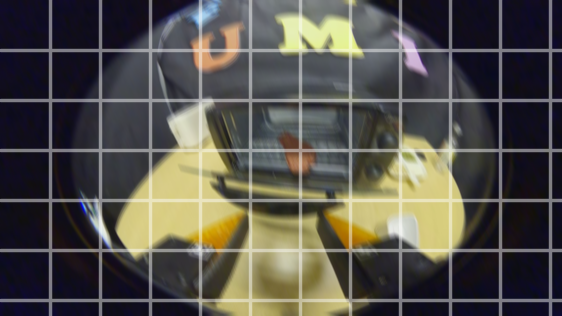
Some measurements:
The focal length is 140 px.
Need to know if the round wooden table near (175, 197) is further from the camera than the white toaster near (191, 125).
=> no
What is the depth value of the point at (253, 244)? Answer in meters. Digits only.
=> 0.193
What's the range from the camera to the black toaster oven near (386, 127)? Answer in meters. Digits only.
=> 0.167
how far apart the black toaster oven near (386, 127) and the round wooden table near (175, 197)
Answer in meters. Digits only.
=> 0.496
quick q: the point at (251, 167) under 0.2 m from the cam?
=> no
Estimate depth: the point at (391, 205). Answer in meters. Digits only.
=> 0.227
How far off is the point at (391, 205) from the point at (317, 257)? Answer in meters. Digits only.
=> 0.202
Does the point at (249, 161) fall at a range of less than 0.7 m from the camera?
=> yes
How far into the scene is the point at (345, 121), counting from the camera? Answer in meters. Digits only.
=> 0.362
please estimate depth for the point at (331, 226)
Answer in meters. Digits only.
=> 0.112
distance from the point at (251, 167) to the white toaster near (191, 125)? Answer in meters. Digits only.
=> 0.327
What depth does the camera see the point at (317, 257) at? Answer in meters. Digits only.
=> 0.168
